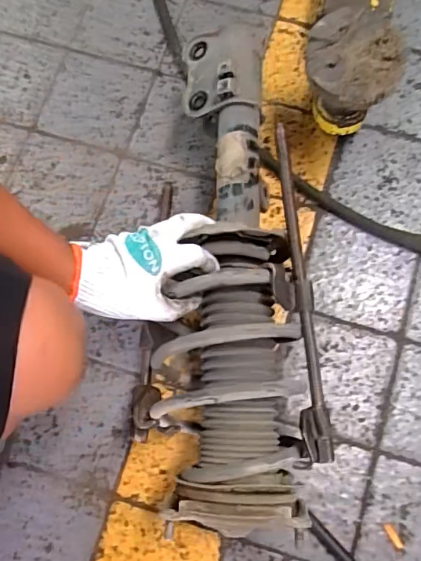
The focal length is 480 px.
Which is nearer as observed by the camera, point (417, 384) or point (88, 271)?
point (88, 271)

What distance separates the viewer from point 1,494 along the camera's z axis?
61.1cm

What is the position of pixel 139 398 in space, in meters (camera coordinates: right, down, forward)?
(-0.080, 0.134, 0.544)

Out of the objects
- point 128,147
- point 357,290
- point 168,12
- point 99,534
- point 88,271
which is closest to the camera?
point 88,271

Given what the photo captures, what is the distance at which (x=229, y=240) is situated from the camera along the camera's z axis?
0.541m

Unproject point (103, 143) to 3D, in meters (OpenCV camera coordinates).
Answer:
(-0.165, -0.210, 0.764)

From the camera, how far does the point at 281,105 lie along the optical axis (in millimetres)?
756

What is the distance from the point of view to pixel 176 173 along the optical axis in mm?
736

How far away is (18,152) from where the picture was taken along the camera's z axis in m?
0.767

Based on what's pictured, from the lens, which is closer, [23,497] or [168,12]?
[23,497]

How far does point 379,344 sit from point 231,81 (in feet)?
1.279

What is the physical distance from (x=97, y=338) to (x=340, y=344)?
333 mm

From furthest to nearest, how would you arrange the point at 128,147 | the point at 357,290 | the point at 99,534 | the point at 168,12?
the point at 168,12 > the point at 128,147 > the point at 357,290 > the point at 99,534

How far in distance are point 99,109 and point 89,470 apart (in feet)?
1.764

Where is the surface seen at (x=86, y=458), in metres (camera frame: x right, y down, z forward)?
(-0.160, 0.231, 0.618)

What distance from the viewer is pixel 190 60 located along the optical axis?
0.677 metres

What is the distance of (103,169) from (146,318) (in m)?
0.327

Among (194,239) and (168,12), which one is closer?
(194,239)

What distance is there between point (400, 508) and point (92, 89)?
755mm

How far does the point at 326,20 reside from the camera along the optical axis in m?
0.624

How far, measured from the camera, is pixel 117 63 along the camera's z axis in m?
0.813

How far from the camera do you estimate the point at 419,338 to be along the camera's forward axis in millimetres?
638

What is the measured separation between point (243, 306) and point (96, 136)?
408mm
